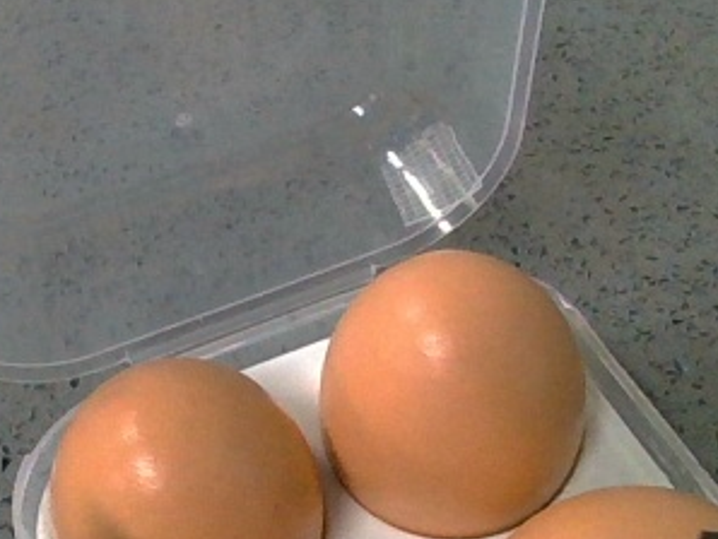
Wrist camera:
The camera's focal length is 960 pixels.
The picture puts the spot at column 492, row 354 at a depth of 14cm.
Comparing how far the spot at column 531, row 366 and the spot at column 230, row 261 are from the camera, the nearer is the spot at column 531, row 366.
The camera is separated from the spot at column 49, row 523 by 15cm.
Going straight from the spot at column 531, row 366 to the spot at column 439, row 277 covers 2cm.
The segment joining the spot at column 201, row 419 and the spot at column 230, row 261 has a length of 11cm.
The straight-line distance between the spot at column 49, row 523 and the spot at column 492, row 354 is 7cm.
The camera sees the spot at column 201, row 419 at a depth of 13cm.
